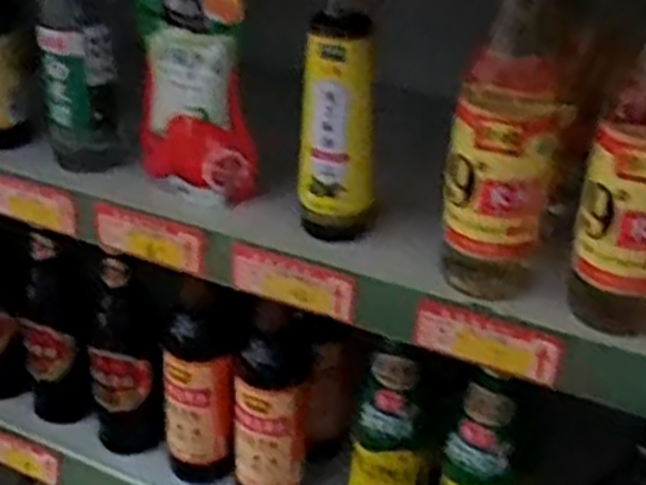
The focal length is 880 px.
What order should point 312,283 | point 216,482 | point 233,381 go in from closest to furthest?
point 312,283 < point 233,381 < point 216,482

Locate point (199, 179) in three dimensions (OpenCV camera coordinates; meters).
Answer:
(-0.098, -0.050, 0.694)

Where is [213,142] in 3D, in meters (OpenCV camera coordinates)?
(-0.084, -0.077, 0.677)

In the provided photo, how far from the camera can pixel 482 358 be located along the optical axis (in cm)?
57.0

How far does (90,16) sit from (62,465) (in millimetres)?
427

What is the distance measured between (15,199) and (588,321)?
455 millimetres

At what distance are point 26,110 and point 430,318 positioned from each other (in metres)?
0.397

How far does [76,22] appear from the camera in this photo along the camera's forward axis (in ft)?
2.277

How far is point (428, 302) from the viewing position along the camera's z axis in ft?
1.885

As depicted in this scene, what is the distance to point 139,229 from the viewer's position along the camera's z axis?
67.4 cm

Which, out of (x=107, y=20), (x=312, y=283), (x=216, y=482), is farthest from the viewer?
(x=216, y=482)

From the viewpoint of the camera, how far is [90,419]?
2.870 ft

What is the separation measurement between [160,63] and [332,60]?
155 mm

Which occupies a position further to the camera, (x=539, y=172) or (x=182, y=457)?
(x=182, y=457)

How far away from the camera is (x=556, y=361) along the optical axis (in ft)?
1.800

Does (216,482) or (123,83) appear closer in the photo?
(123,83)

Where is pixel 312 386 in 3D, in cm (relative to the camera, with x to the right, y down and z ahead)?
(-1.0, 13.6, 83.9)

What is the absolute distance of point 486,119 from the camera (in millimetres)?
541

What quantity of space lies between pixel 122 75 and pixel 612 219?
0.393 m

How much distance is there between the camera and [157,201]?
0.727m

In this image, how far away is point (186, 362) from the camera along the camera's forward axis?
0.778 metres

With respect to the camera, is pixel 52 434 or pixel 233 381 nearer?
pixel 233 381

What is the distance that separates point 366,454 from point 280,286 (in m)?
0.185
